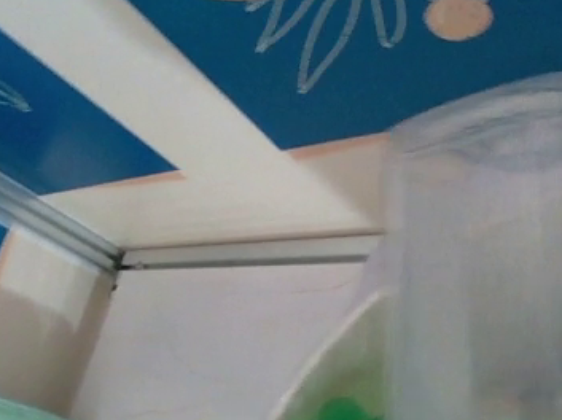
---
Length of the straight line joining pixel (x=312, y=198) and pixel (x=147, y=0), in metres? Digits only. 0.247
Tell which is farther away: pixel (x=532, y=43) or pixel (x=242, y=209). pixel (x=242, y=209)
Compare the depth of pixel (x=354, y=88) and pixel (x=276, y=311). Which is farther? pixel (x=276, y=311)
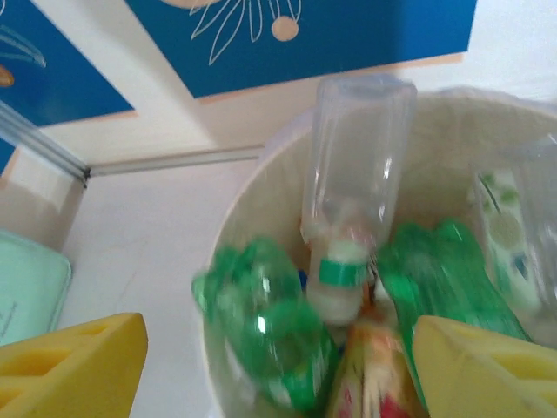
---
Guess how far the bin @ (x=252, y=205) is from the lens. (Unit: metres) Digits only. 0.275
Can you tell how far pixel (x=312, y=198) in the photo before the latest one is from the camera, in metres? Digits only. 0.595
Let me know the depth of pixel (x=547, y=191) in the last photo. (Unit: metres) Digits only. 0.195
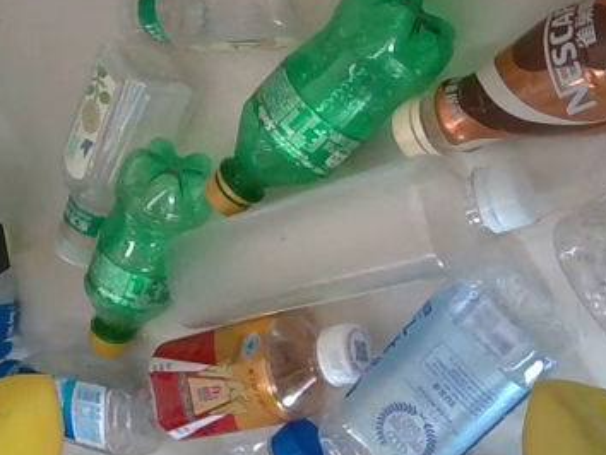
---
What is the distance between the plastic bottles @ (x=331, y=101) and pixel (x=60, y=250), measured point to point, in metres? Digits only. 0.255
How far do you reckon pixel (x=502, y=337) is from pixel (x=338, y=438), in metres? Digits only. 0.097
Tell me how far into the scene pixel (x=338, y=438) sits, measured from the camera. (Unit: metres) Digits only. 0.331
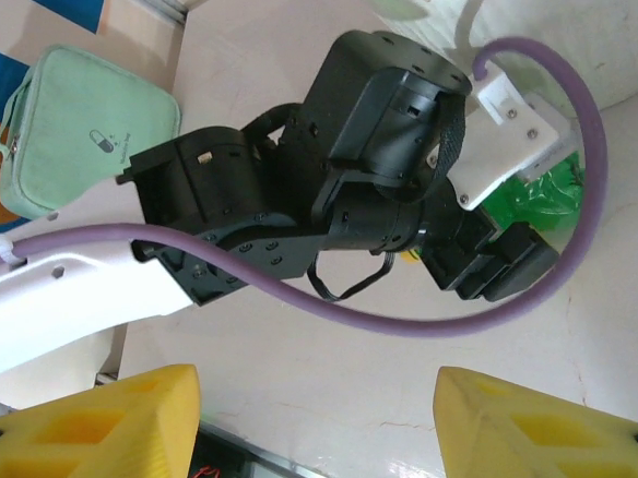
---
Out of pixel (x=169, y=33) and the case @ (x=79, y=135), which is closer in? case @ (x=79, y=135)
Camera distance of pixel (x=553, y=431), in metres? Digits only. 0.073
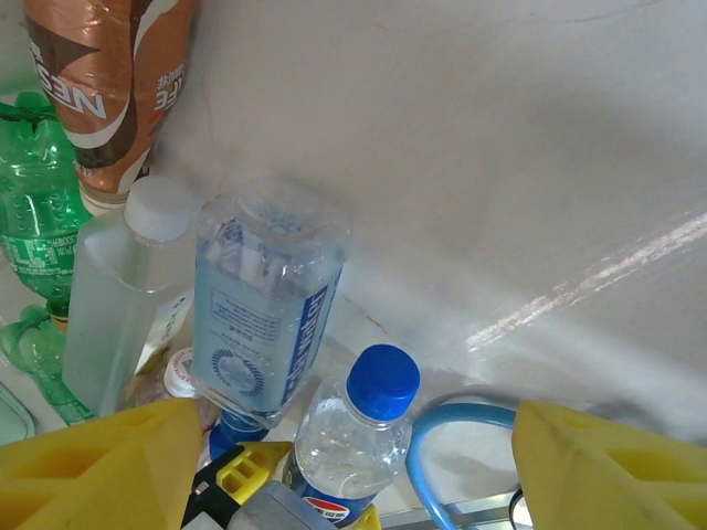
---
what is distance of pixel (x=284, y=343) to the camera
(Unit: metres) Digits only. 0.186
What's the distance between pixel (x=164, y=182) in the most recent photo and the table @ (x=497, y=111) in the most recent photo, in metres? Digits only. 0.161
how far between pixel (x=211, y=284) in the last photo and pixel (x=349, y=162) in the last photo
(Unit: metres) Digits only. 0.079
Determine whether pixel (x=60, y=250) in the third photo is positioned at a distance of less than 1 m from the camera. yes
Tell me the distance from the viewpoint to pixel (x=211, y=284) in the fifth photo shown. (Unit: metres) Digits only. 0.182
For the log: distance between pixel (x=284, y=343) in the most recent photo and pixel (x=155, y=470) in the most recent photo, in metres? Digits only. 0.111
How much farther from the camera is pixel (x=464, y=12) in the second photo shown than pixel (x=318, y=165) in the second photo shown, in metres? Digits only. 0.183
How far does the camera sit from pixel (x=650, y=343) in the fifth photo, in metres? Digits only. 0.164
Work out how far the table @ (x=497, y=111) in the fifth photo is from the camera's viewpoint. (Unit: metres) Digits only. 0.153
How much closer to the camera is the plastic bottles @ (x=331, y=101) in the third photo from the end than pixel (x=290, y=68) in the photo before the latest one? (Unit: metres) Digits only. 0.267
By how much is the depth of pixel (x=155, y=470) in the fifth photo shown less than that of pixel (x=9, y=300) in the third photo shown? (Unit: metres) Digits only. 0.488
